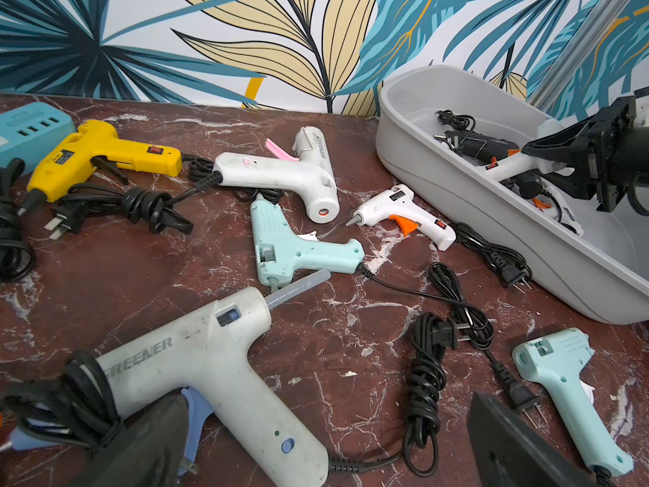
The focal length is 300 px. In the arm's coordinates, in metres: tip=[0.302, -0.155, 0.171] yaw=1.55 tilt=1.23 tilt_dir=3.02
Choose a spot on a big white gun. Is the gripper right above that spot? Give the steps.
Big white gun: at (215, 370)
Going straight down, the gripper lands at: (267, 470)
Error right in the image ≈ -0.046 m
Error up in the image ≈ 0.052 m
Image right, in the arm's axes = (cos(yaw), sin(yaw)) = (cos(1.55), sin(1.55)) = (0.021, 1.000)
Image up, in the arm's axes = (-sin(yaw), cos(yaw)) = (-1.000, 0.021)
Move = error right * image right + error up * image up = -0.046 * (0.021, 1.000) + 0.052 * (-1.000, 0.021) = (-0.053, -0.045) m
New position = tip + move = (0.302, -0.155) + (-0.053, -0.045) = (0.249, -0.200) m
Length of the move = sqrt((-0.053)^2 + (-0.045)^2) = 0.070 m
Lined up (within 0.02 m)? 0.070 >= 0.02, so no
